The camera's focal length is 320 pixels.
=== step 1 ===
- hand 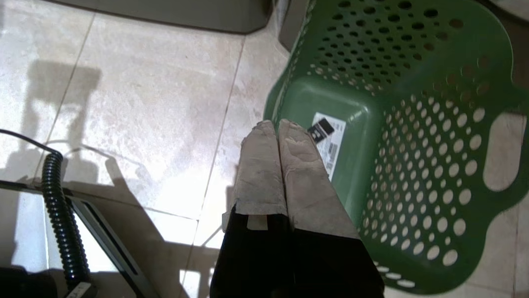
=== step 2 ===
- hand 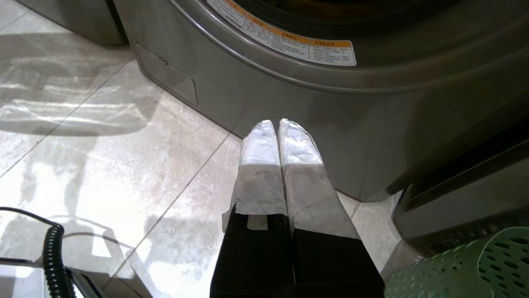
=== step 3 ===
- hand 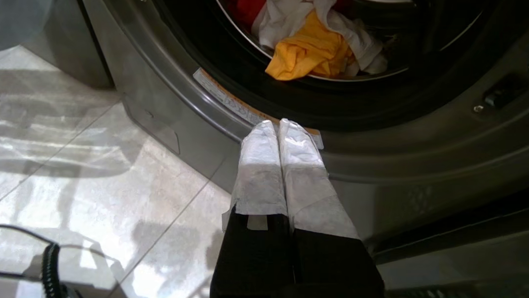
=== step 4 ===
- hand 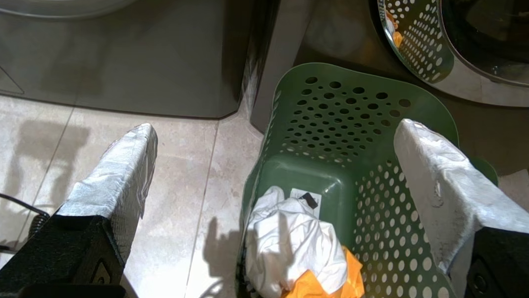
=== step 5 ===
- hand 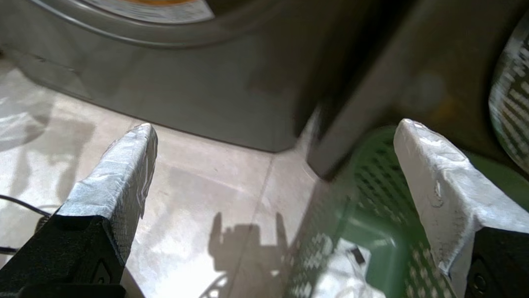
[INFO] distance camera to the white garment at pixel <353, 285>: 0.524m
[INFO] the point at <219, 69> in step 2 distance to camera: 0.562m
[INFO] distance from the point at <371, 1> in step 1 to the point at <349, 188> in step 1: 0.376m
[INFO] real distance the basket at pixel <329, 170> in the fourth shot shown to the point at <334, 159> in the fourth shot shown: 0.037m
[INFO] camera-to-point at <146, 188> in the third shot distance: 0.771m
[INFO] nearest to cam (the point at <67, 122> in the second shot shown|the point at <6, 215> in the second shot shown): the point at <6, 215> in the second shot shown
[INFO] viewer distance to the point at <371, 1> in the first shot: 0.450m
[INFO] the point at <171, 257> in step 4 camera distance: 0.626m
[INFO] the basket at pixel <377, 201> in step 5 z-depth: 0.630m
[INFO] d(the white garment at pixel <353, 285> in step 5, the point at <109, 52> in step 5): 0.552m
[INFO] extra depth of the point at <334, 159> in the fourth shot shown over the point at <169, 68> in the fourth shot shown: 0.136m
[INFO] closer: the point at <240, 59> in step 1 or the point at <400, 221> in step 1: the point at <400, 221> in step 1
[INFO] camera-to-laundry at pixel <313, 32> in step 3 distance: 0.533m
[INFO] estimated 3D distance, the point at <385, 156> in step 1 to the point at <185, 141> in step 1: 0.407m
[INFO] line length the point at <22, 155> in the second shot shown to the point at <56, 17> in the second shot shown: 0.382m
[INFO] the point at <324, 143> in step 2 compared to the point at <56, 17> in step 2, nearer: the point at <324, 143> in step 2
